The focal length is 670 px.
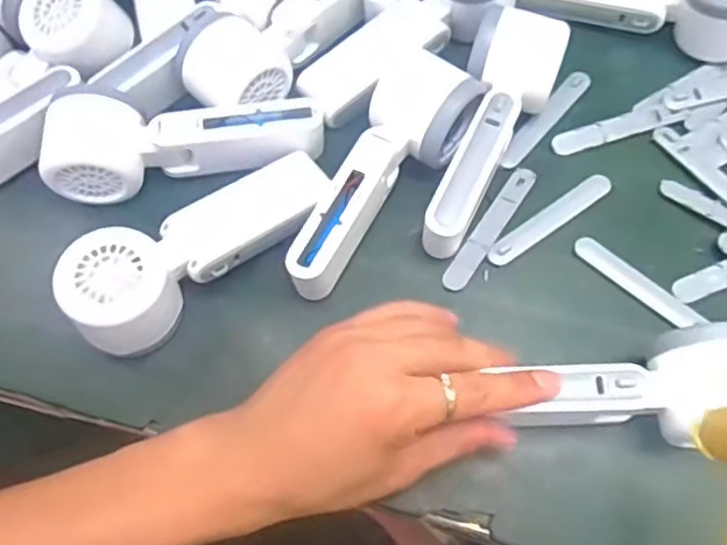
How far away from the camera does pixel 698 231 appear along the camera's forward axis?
40.9 centimetres

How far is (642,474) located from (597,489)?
0.025 m

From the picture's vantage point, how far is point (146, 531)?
292 millimetres

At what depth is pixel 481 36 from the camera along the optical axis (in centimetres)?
41.0

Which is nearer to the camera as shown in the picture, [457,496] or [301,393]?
[301,393]

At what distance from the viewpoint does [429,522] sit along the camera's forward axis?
35.1 centimetres

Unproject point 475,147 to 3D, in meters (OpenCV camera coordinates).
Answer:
(0.066, -0.073, 0.392)

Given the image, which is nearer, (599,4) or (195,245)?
(195,245)

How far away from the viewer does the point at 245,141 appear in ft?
1.371

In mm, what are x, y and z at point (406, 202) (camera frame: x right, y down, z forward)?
(26, -44, 417)

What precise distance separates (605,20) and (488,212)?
0.169 meters

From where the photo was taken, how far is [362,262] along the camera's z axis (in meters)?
0.409

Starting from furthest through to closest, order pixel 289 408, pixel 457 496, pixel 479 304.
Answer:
pixel 479 304 > pixel 457 496 > pixel 289 408

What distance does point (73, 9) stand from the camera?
42.3cm

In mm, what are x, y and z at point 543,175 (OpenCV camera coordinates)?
(115, -62, 428)

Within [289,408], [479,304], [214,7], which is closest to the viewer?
[289,408]

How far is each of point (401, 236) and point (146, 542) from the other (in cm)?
21.9

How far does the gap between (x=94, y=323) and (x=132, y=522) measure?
0.344 ft

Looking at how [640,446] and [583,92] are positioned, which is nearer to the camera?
[640,446]

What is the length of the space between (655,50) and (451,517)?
0.346 metres

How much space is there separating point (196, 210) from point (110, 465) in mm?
153

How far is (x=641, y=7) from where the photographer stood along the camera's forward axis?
453 mm

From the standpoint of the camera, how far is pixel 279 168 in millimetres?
416
